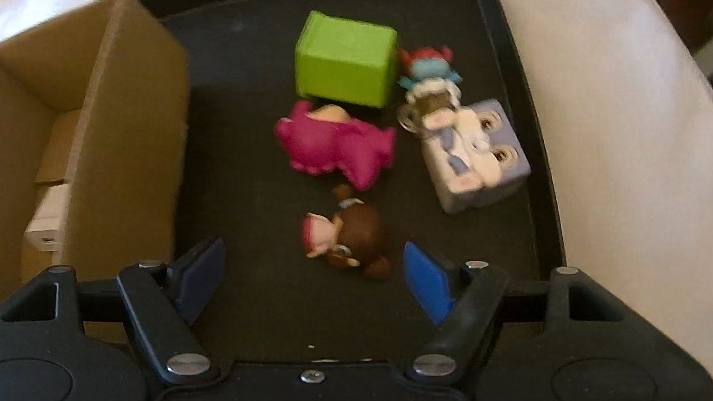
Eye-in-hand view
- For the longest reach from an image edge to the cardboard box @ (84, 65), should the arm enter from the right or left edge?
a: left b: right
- b: right
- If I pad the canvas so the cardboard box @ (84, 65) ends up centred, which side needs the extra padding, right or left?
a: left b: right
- a: left
